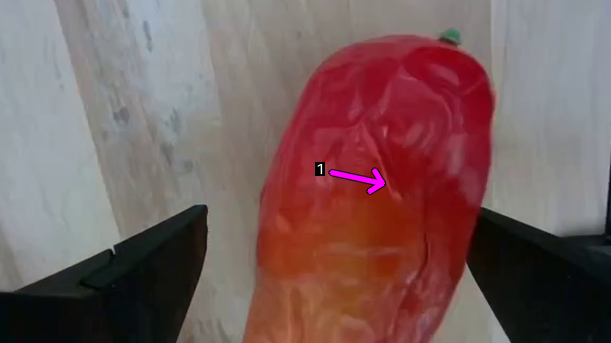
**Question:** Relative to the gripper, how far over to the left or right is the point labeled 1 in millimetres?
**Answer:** right: 10 mm

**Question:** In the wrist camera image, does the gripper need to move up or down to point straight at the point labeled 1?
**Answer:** up

